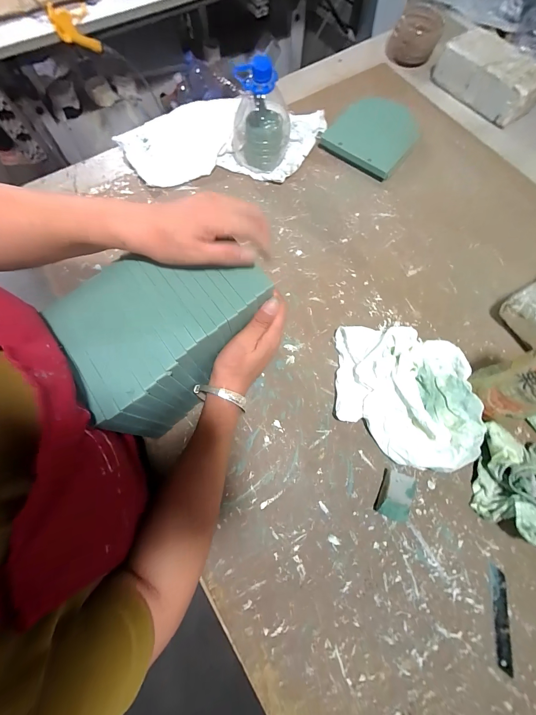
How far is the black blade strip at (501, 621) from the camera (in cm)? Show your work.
Edges: (497, 567), (505, 673)
Real size ≈ 12.1 cm
Size in pixels = √((505 − 497)² + (673 − 567)²) = 106 px
Focal length ≈ 280 px
Depth = focal length × real size / size in pixels = 280 × 12.1 / 106 = 32.0 cm
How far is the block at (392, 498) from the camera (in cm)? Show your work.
Edges: (402, 473), (388, 519)
Real size ≈ 5.9 cm
Size in pixels = √((402 − 388)² + (519 − 473)²) = 48 px
Depth = focal length × real size / size in pixels = 280 × 5.9 / 48 = 34.4 cm
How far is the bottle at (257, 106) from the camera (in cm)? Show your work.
Edges: (265, 54), (259, 173)
Real size ≈ 19.9 cm
Size in pixels = √((265 − 259)² + (173 − 54)²) = 119 px
Depth = focal length × real size / size in pixels = 280 × 19.9 / 119 = 46.8 cm
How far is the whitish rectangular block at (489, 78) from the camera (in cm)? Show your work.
Edges: (443, 46), (535, 104)
Real size ≈ 21.9 cm
Size in pixels = √((535 − 443)² + (104 − 46)²) = 109 px
Depth = focal length × real size / size in pixels = 280 × 21.9 / 109 = 56.3 cm
